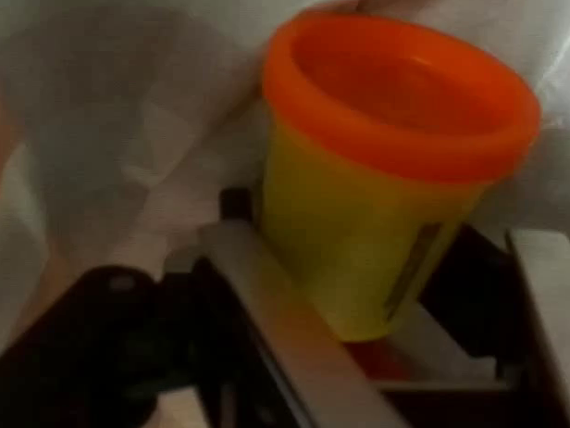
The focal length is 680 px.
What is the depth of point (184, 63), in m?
0.145
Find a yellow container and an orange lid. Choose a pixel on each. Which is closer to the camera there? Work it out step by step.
Yellow container: pixel (418, 163), depth ≈ 10.6 cm
Orange lid: pixel (410, 103), depth ≈ 13.2 cm
Comparison: 10.6 < 13.2
Answer: yellow container
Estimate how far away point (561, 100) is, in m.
0.139
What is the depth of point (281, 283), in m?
0.110
